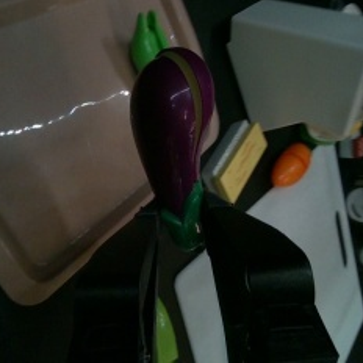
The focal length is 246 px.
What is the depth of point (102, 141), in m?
0.202
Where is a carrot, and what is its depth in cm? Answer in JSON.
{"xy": [293, 163], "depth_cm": 30.8}
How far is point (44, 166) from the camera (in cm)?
17.9
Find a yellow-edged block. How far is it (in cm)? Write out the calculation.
Pixel: (236, 161)
Endpoints: (218, 149), (253, 168)
Apparent size = √((253 - 218)² + (168 - 149)²) = 40 px
Actual size ≈ 4.0 cm
Depth = focal length × actual size / apparent size = 246 × 4.0 / 40 = 24.6 cm
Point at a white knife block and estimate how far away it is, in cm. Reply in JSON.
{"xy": [296, 64], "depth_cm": 23.5}
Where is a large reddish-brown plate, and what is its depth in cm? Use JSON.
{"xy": [46, 135], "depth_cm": 18.0}
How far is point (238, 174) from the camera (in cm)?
24.4
